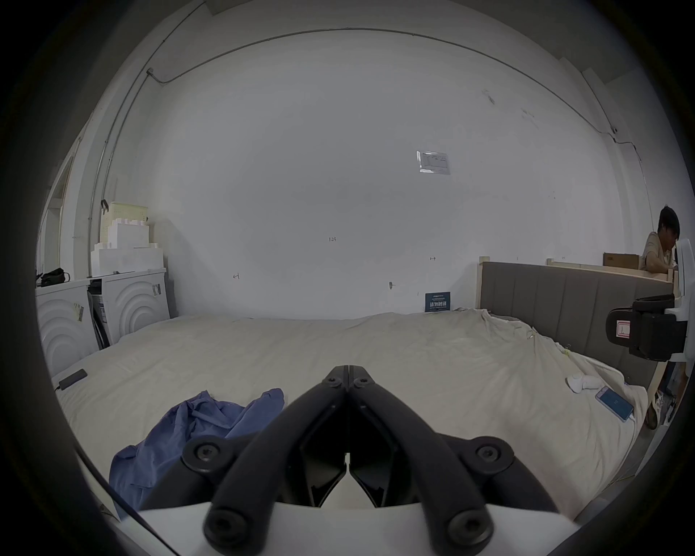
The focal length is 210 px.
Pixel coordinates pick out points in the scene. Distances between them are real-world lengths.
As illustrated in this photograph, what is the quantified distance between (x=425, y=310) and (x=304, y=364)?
2.865 feet

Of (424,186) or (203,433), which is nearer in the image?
(203,433)

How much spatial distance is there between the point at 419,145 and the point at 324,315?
4.132 ft

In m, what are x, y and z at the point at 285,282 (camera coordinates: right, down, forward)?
(-0.379, 0.025, 1.209)

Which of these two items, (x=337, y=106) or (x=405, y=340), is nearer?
(x=405, y=340)

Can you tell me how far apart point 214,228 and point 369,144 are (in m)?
1.157

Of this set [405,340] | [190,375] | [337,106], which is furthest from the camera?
[337,106]

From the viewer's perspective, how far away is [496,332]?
712 mm

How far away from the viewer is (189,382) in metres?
0.446

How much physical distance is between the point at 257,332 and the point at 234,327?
0.173 m

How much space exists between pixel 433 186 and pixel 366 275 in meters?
0.714

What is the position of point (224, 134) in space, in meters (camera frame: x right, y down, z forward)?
(-0.924, -1.077, 1.094)

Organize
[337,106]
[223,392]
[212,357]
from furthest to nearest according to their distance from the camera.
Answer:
[337,106]
[212,357]
[223,392]

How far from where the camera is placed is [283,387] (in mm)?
494

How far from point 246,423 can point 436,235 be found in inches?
50.23

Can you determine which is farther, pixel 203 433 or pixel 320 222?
pixel 320 222

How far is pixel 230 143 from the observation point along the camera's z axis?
1.107m

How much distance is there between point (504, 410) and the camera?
1.037 feet

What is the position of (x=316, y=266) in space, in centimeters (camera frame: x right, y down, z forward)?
(-18.9, -7.2, 120.0)

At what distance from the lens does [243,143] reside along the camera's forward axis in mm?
1110

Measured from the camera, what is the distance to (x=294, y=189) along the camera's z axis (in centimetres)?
115.3

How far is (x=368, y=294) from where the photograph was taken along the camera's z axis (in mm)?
1215

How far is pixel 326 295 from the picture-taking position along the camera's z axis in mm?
1216
